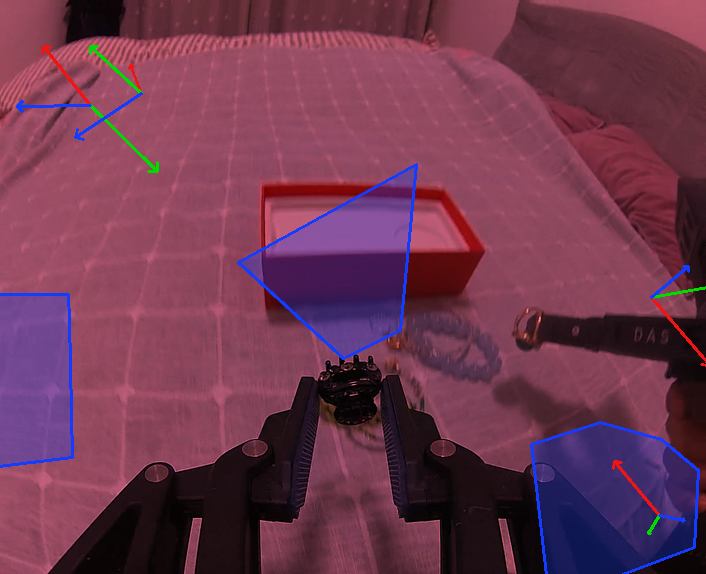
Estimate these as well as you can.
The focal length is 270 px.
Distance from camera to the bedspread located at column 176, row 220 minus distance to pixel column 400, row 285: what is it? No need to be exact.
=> 4 centimeters
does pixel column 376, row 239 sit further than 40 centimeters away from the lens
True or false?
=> false
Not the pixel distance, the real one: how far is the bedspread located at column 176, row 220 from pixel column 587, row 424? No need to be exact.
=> 44 centimeters
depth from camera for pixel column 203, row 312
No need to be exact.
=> 23 centimeters
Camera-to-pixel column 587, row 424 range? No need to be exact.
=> 20 centimeters
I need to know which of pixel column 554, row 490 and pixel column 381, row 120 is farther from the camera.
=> pixel column 381, row 120
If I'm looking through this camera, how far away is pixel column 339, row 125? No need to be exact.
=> 57 centimeters
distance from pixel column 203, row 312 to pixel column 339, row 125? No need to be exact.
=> 49 centimeters
